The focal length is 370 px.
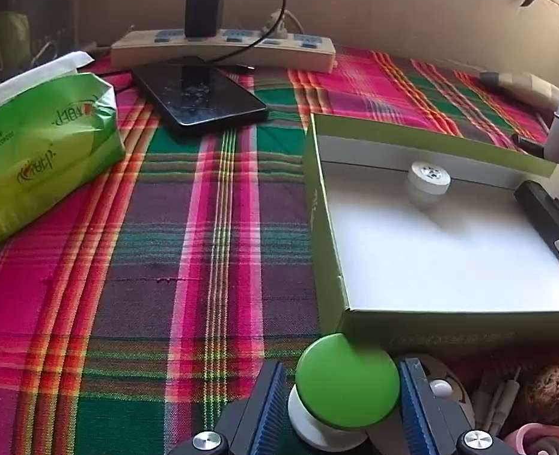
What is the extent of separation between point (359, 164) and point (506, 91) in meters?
0.389

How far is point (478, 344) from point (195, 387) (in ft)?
0.380

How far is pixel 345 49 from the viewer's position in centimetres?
48.2

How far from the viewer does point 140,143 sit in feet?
0.804

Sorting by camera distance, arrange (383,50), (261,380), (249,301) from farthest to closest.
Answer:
1. (383,50)
2. (249,301)
3. (261,380)

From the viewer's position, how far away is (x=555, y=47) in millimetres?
484

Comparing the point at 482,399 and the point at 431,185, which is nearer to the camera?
the point at 482,399

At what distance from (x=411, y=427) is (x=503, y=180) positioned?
0.234m

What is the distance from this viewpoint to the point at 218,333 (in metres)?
0.146

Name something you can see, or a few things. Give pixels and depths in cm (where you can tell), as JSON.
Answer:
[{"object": "black bike light", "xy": [552, 221], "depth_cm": 20.5}, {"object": "green-walled white box", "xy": [335, 239]}, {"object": "white cap", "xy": [427, 179], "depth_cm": 20.9}, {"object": "green-topped white knob", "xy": [347, 390], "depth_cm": 10.2}, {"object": "phone", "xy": [200, 101], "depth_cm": 28.1}, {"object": "green tissue pack", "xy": [17, 167]}]

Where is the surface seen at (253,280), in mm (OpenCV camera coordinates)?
(-12, 24, 168)

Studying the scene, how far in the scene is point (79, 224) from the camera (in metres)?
0.186

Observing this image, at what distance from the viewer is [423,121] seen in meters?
0.324

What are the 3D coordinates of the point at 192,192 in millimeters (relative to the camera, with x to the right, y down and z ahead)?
(-50, -20, 210)

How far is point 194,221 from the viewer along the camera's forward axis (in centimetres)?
19.4

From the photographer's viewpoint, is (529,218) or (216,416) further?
(529,218)

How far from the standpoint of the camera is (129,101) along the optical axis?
29.8 centimetres

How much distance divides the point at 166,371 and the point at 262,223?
9.3 centimetres
